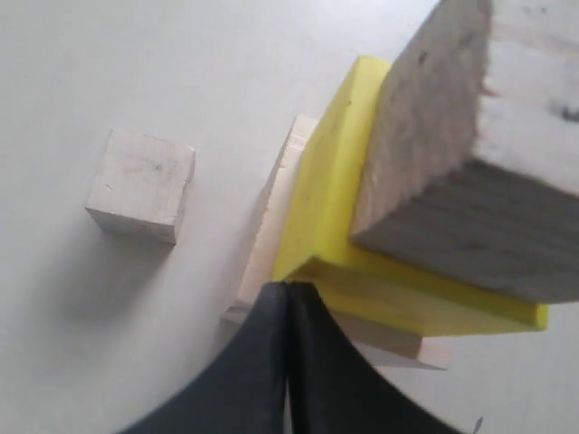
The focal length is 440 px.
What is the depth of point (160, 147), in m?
0.21
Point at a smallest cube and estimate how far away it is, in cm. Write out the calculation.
Position in the image: (143, 176)
Edges: (130, 233), (150, 136)
Size in the image = sqrt((150 - 130)^2 + (233 - 136)^2) = 99 px
Actual size: about 4.7 cm
Distance from the camera = focal length * actual size / size in the image = 440 * 4.7 / 99 = 20.9 cm
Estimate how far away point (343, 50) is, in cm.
29.7
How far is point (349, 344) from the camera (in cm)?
8.6
